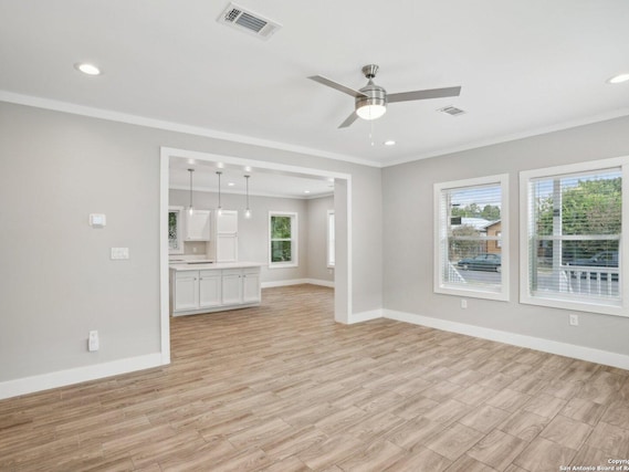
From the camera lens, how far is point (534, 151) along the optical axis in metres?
4.41

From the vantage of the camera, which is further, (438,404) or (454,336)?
(454,336)

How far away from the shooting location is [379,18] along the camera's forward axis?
6.96 ft

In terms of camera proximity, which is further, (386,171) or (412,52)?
(386,171)

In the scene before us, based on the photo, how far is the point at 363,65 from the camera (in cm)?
267

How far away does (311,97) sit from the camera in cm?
325

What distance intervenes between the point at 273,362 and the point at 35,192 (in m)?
2.91

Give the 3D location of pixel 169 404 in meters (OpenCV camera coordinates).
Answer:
(-1.23, 1.42, 2.89)

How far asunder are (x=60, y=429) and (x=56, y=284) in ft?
4.36

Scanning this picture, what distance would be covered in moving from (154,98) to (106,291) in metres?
1.97

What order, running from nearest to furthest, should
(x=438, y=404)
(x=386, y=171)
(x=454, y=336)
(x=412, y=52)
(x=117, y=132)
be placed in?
(x=412, y=52)
(x=438, y=404)
(x=117, y=132)
(x=454, y=336)
(x=386, y=171)

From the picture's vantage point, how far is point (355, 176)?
5763 millimetres

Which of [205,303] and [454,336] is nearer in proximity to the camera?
[454,336]

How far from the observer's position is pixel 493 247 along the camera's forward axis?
491 centimetres

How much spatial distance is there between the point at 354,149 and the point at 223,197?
4866 millimetres

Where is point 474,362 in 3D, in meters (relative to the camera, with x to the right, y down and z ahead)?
(1.79, 1.41, 3.97)

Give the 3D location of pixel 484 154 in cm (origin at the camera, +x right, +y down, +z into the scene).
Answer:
(233, -112, 488)

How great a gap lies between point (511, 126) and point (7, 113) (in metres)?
5.25

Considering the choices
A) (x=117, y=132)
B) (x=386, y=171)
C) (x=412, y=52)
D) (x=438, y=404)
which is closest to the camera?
(x=412, y=52)

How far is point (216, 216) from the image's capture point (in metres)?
8.55

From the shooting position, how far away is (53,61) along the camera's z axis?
2.53 meters

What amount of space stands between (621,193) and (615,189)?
110 mm

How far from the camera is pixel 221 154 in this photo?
167 inches
